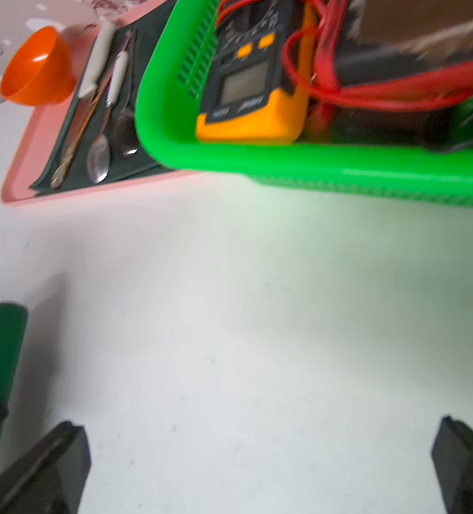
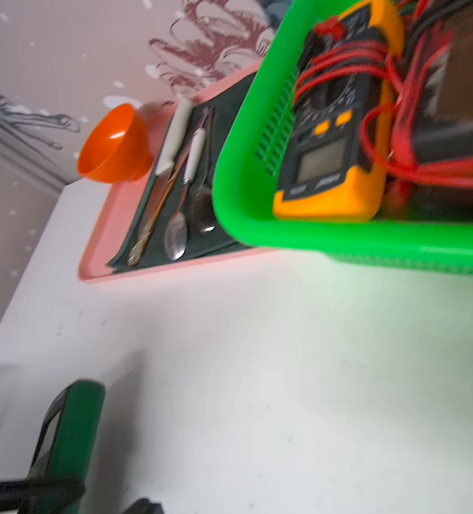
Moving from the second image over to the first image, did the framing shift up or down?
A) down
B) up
A
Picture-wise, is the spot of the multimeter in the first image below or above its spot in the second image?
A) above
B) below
A
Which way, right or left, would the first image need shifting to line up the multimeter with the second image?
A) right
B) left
A
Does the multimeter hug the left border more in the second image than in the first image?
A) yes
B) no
B
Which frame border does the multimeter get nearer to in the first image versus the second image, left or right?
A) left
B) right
A
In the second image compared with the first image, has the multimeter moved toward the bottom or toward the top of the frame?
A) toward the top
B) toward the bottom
B
